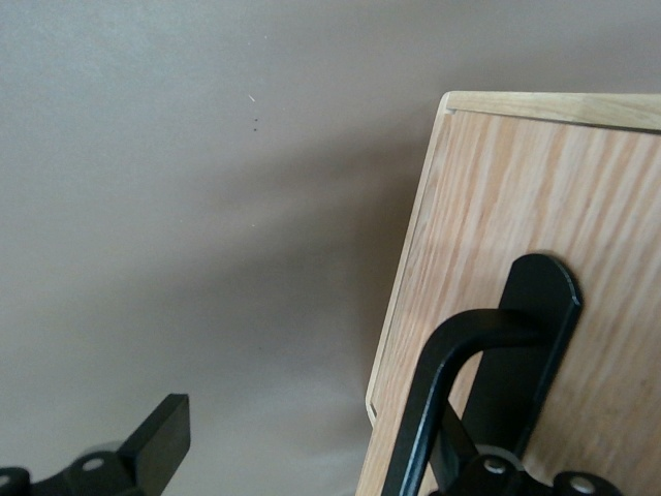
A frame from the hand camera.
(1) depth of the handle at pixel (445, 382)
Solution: 5.2 inches.
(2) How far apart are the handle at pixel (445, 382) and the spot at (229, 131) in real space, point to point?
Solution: 10.1 inches.
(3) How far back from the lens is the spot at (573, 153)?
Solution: 6.3 inches.
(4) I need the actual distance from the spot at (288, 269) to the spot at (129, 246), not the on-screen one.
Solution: 5.3 inches.
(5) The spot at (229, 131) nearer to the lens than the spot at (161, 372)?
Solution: Yes.
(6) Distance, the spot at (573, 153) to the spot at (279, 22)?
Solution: 9.1 inches.
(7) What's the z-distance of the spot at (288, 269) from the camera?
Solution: 14.5 inches.
